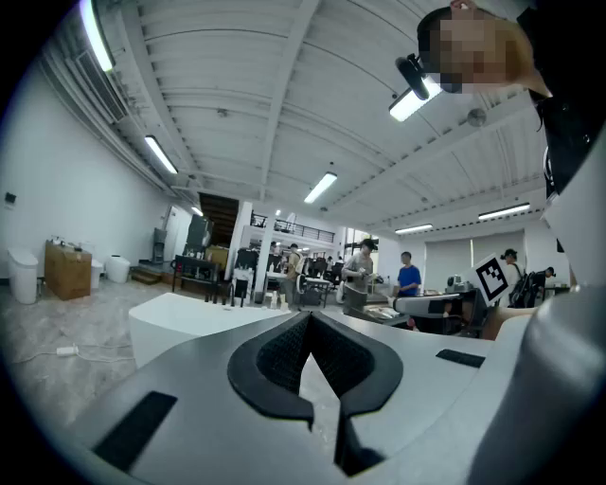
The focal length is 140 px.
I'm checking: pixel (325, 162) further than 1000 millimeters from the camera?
Yes.
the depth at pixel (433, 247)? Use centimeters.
Around 425.2 centimeters.
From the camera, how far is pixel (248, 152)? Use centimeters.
Around 217.3 centimeters.
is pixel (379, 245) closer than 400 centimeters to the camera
No.
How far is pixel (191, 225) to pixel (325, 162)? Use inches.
Around 148.1 inches.
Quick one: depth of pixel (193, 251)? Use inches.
Around 120.2 inches.
